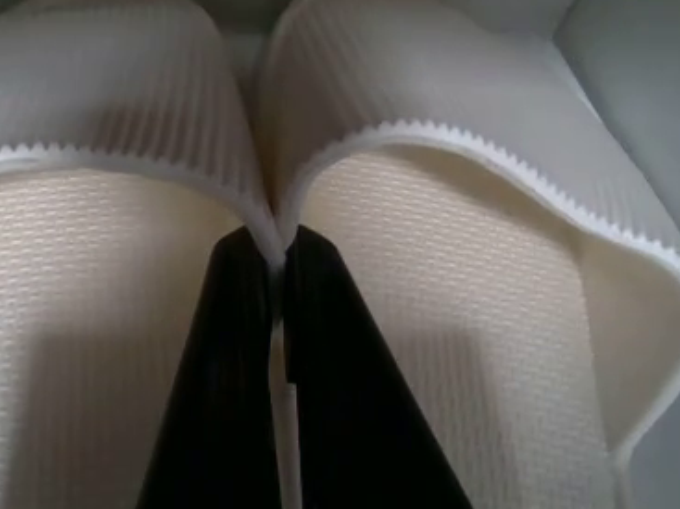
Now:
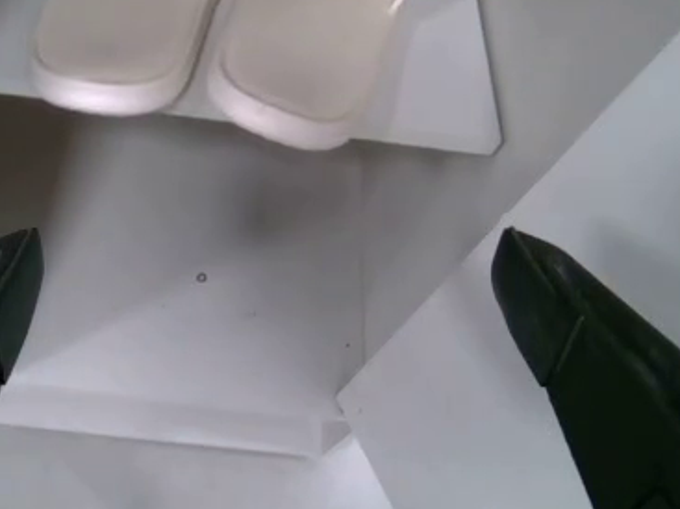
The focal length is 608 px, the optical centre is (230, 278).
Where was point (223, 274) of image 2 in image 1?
out of view
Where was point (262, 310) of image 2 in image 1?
out of view
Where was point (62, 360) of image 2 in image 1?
out of view
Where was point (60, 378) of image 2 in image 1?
out of view
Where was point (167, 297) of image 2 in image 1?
out of view
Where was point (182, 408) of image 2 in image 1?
out of view
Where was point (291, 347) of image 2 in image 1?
out of view
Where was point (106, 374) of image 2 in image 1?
out of view
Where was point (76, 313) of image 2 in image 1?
out of view
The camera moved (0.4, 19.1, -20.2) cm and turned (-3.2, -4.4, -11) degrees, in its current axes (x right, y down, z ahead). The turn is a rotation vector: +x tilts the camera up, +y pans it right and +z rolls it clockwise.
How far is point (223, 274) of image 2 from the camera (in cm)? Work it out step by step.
Match in image 1: out of view, so can't triangulate
Estimated depth ≈ 53.3 cm
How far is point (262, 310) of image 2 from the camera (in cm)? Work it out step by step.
Match in image 1: out of view, so can't triangulate
Estimated depth ≈ 52.1 cm
